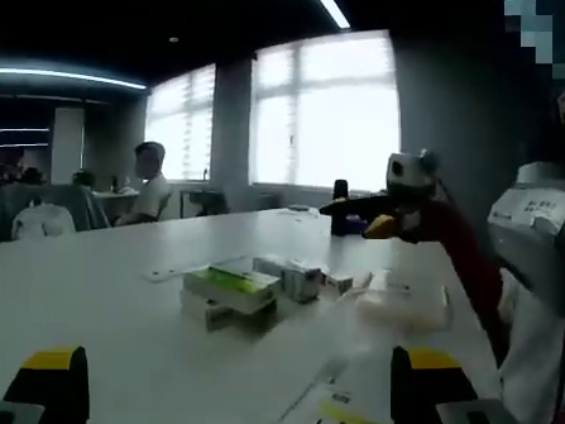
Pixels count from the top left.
Prompt: Which lies at the greater depth: the surface at (305, 271) or the surface at (320, 105)?
Response: the surface at (320, 105)

Prompt: Does the photo show a white bench?
Response: yes

